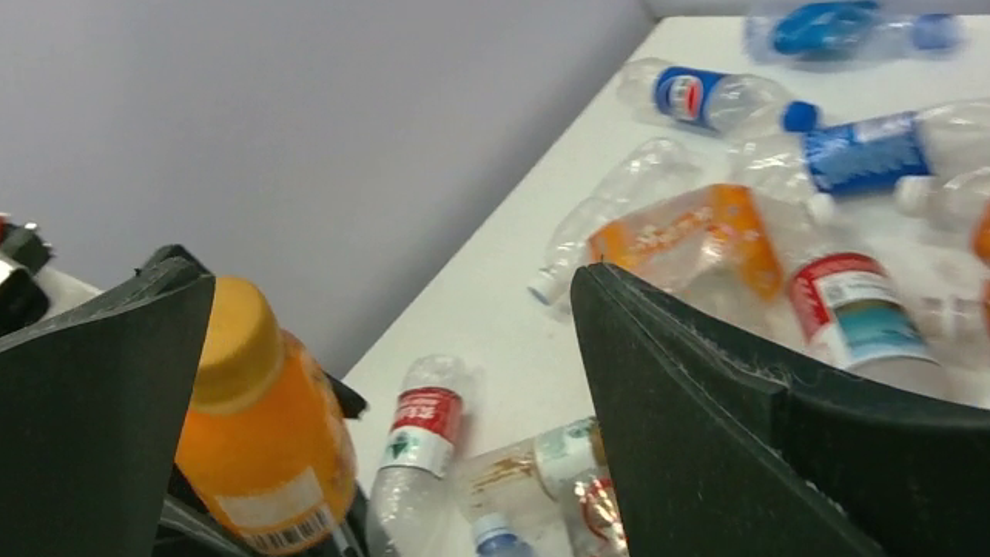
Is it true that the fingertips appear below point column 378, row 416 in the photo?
no
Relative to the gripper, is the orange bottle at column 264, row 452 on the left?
yes
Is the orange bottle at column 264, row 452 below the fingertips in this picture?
yes
